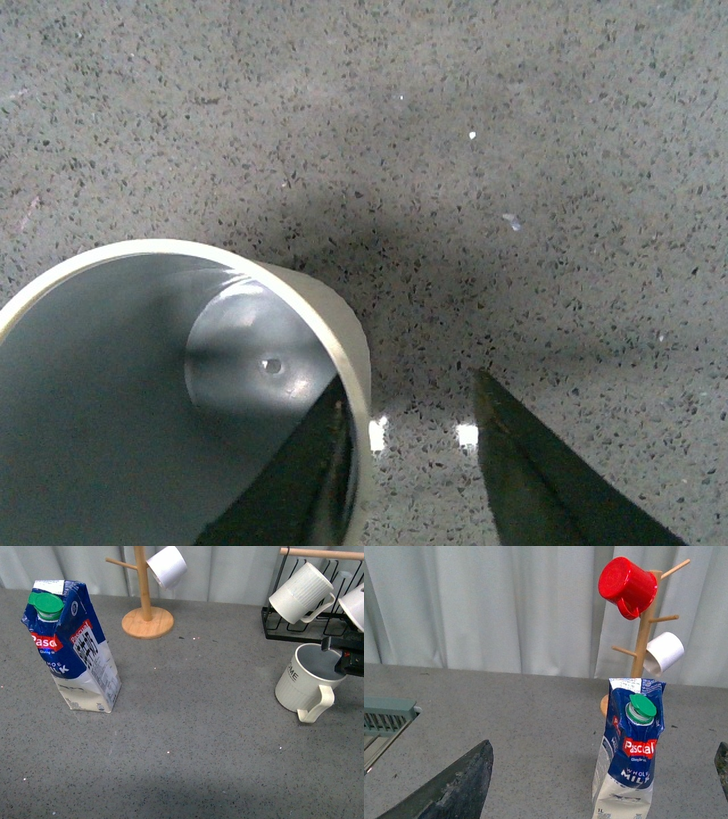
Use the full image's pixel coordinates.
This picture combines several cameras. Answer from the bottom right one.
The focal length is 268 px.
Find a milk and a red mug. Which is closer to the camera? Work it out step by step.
Milk: at (629, 757), depth ≈ 27.8 cm
Red mug: at (626, 579), depth ≈ 38.9 cm
Compare the depths: 27.8 < 38.9
Answer: milk
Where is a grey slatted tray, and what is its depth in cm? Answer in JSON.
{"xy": [387, 714], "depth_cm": 56.5}
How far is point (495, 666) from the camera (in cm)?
71.3
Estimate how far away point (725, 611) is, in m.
0.603
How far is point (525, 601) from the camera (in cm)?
62.8
